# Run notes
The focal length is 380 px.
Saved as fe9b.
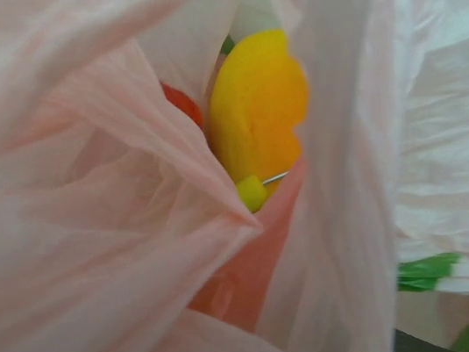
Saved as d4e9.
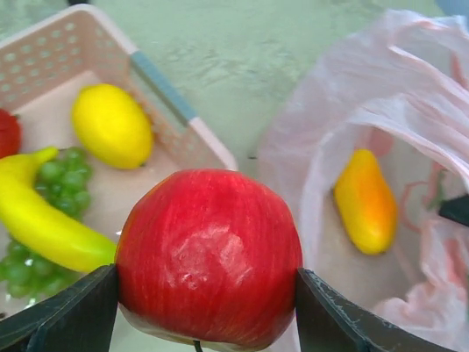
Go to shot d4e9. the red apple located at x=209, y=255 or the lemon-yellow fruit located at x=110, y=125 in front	The red apple.
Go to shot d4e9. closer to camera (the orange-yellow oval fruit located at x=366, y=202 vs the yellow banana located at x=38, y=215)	The yellow banana.
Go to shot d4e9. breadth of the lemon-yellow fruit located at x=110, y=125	8.3cm.
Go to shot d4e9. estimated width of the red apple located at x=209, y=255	6.5cm.
